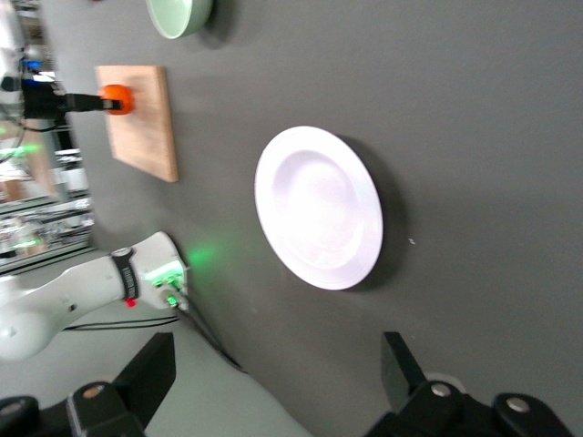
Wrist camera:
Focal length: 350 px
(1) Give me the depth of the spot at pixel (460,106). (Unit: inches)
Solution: ~12.9 in
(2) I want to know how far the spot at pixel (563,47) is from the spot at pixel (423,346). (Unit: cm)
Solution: ~33.7 cm
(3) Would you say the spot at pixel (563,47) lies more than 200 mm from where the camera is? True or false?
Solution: true
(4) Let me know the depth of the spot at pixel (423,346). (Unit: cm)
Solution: ~43.5 cm
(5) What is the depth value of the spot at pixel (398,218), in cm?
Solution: ~41.0 cm
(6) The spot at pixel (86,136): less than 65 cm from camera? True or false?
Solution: false
